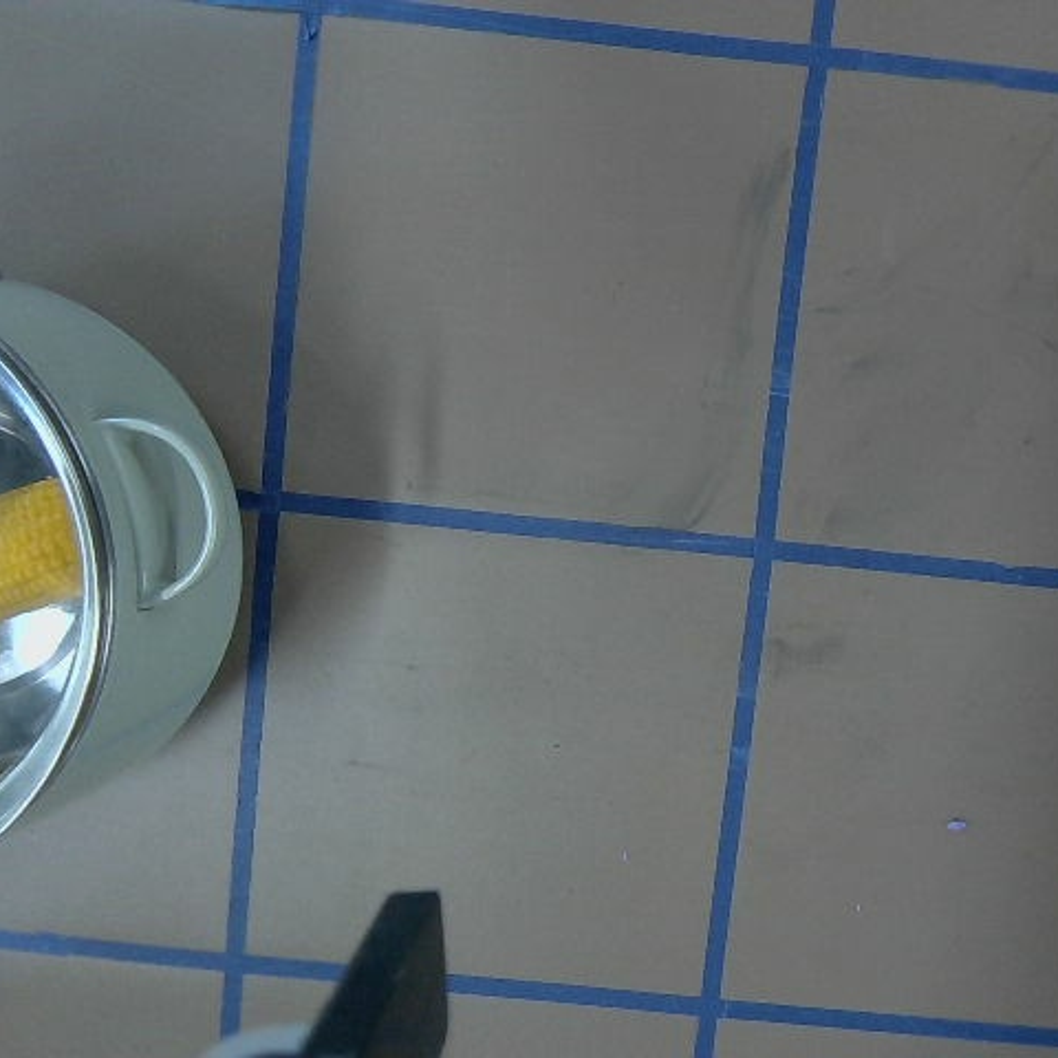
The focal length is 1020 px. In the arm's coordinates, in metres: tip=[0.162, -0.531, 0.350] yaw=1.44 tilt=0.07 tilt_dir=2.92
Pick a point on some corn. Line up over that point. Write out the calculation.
Corn: at (20, 563)
Spot straight below the gripper: (694, 628)
Offset right in the picture ≈ -0.269 m
Offset up in the picture ≈ 0.042 m
Picture right, in the arm's axes = (cos(yaw), sin(yaw)) = (cos(1.44), sin(1.44)) = (0.130, 0.991)
Picture up, in the arm's axes = (-sin(yaw), cos(yaw)) = (-0.991, 0.130)
Move = offset right · picture right + offset up · picture up = -0.269 · (0.130, 0.991) + 0.042 · (-0.991, 0.130) = (-0.077, -0.261) m
Goal = tip + move = (0.162, -0.531) + (-0.077, -0.261) = (0.085, -0.792) m
Length of the move = √((-0.077)² + (-0.261)²) = 0.272 m
Already lined up (within 0.02 m)? 0.272 ≥ 0.02, so no
